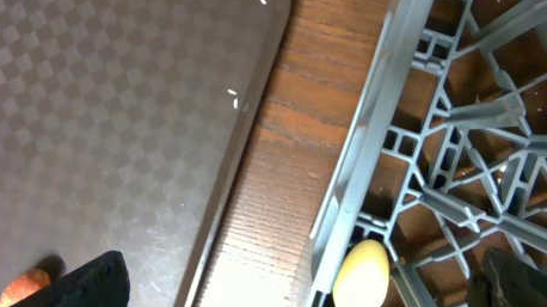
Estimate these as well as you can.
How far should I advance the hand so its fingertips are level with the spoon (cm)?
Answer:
About 11.1 centimeters along the axis.
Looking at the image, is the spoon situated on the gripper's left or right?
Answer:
Right.
